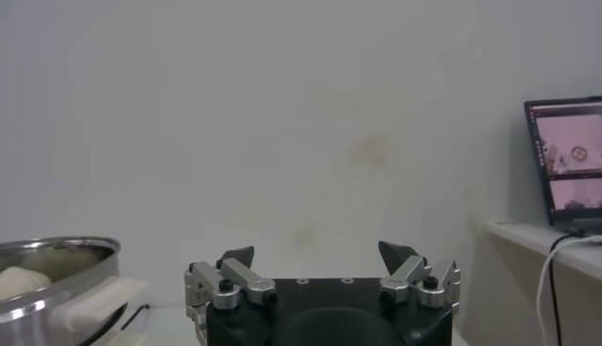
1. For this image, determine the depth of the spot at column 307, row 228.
67.4 cm
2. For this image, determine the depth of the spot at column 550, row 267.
47.6 cm
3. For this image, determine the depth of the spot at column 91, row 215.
67.2 cm
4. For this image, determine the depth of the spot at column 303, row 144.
65.8 cm
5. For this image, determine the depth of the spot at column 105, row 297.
30.6 cm
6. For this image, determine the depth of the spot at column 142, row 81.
64.3 cm
